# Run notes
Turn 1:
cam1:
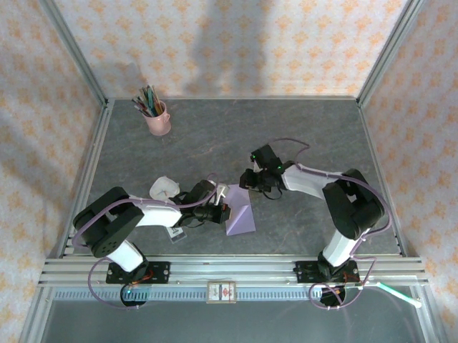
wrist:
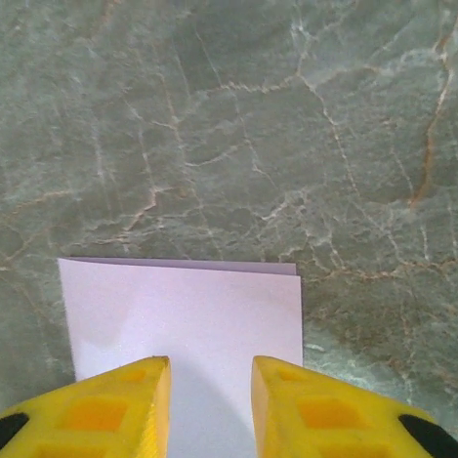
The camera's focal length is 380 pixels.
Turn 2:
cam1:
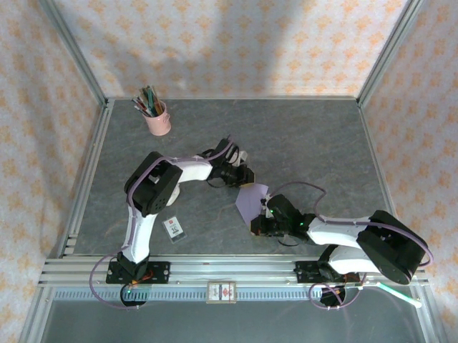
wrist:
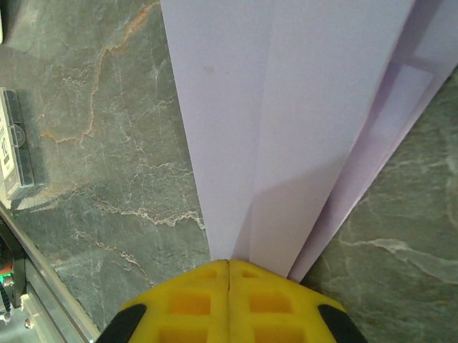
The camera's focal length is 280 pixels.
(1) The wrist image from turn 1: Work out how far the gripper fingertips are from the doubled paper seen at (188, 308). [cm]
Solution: 3.6
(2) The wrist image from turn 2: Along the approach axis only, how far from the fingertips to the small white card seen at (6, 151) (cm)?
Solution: 15.7
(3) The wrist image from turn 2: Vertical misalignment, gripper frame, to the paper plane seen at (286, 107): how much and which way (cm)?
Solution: up 5.4
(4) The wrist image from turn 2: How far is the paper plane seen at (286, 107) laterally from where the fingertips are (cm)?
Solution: right 1.5
